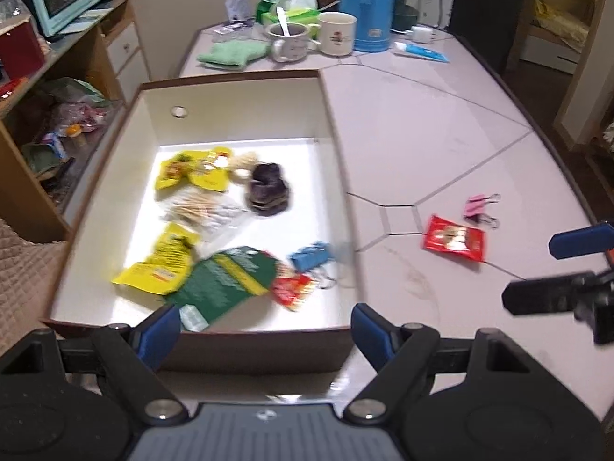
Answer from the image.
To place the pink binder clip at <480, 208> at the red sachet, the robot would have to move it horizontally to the left in the image.
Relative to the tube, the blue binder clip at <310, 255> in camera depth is closer.
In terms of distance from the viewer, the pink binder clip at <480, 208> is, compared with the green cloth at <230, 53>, closer.
